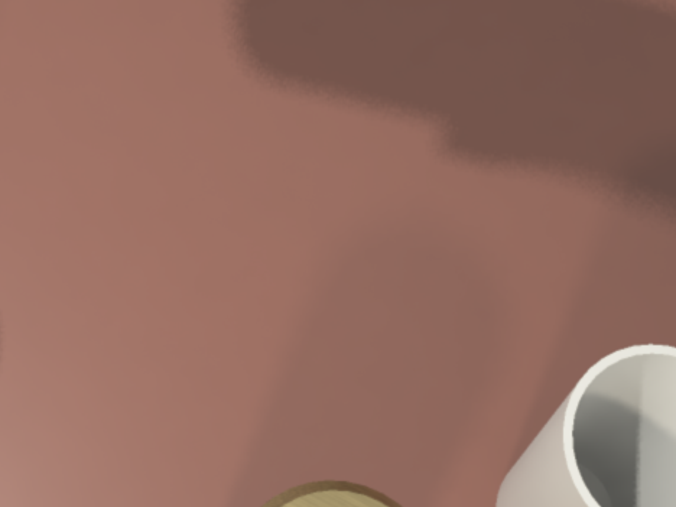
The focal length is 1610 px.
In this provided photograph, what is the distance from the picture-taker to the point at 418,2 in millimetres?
690

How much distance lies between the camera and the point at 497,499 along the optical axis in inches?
24.27

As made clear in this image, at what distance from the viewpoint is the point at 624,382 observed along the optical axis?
1.828 ft

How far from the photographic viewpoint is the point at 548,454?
53.8 cm

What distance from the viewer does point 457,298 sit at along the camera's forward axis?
2.114ft

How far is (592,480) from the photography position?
0.624 m

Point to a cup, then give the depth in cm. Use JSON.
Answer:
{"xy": [637, 464], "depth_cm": 59.9}

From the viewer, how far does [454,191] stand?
661mm

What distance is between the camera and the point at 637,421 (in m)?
0.582
